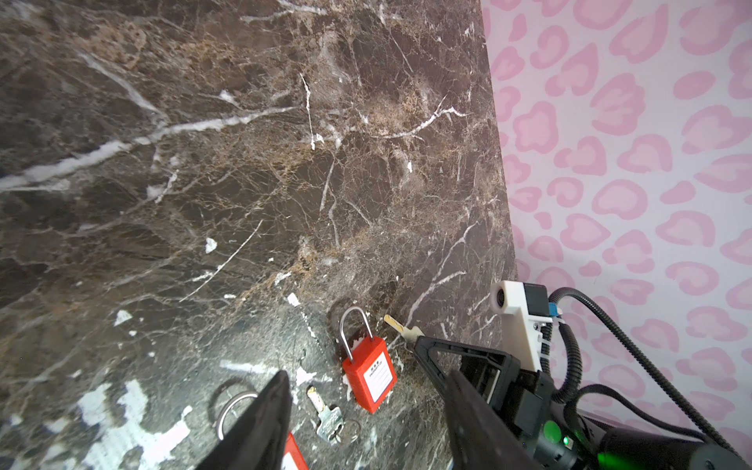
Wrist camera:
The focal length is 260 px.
How should the TCP move, along its own three axes, to reach the ringed key at x=327, y=415 in inches? Just the number. Count right and down and forward as positive. Answer: [-1.2, +5.4, +2.8]
